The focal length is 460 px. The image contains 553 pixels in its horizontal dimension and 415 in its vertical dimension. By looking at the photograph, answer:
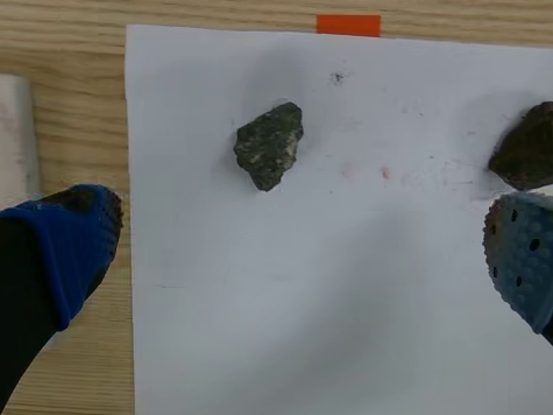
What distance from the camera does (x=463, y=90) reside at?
15.4 cm

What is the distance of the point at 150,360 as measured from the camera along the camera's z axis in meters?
0.186

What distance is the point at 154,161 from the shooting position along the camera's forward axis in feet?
0.518

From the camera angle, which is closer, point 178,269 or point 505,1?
point 505,1

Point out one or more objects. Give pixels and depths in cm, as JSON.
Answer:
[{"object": "white paper sheet", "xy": [340, 299], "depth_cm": 17.9}]

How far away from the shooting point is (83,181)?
16.0 cm

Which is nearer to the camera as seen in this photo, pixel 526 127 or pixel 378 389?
pixel 526 127

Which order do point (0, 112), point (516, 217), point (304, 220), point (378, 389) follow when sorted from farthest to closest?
point (378, 389)
point (304, 220)
point (0, 112)
point (516, 217)

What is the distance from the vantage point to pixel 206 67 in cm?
14.8

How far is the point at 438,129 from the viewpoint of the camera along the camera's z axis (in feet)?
0.518

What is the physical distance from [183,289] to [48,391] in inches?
3.10

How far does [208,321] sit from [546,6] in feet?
0.522

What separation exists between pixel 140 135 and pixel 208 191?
31mm

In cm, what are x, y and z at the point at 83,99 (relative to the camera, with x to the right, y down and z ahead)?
(-6.5, -3.6, 15.0)

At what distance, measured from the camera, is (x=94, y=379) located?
189 millimetres

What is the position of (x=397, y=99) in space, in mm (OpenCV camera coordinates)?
(40, -36, 154)

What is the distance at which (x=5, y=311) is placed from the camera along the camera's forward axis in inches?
2.98

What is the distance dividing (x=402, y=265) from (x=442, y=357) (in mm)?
47
